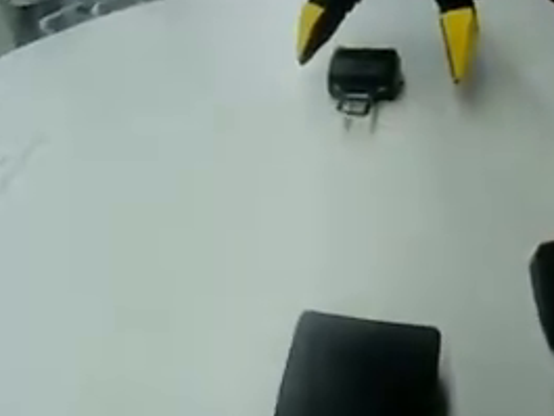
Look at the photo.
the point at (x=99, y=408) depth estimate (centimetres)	16.7
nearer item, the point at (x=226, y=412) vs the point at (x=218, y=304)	point at (x=226, y=412)
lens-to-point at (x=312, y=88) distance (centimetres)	33.5
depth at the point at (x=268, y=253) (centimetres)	21.6
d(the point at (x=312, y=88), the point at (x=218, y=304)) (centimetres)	20.0
